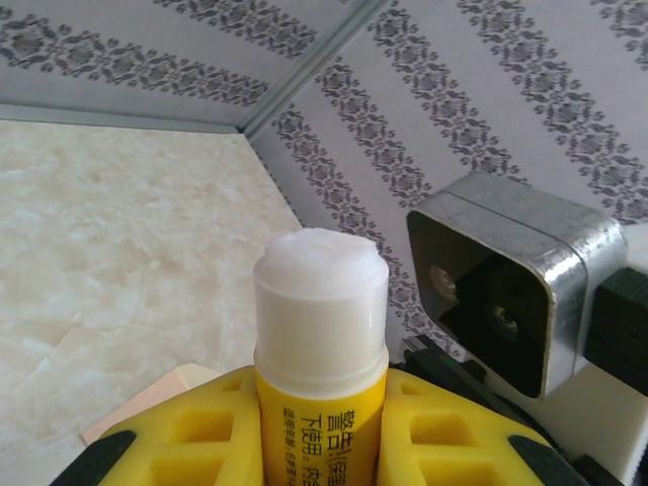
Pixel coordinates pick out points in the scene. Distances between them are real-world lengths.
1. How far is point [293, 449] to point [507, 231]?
63 mm
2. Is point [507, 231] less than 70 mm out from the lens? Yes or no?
no
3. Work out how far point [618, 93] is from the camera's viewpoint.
578 mm
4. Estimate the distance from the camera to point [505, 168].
668 mm
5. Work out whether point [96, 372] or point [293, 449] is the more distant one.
point [96, 372]
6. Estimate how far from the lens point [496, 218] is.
91 mm
